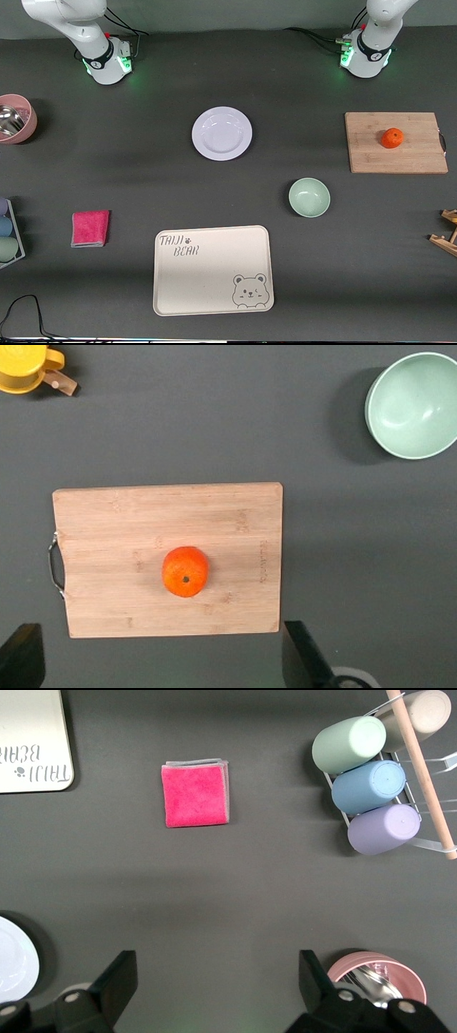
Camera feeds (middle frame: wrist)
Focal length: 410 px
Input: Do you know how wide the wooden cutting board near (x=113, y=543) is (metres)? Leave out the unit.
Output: 0.325
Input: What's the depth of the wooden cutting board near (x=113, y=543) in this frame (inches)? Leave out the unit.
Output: 23.8
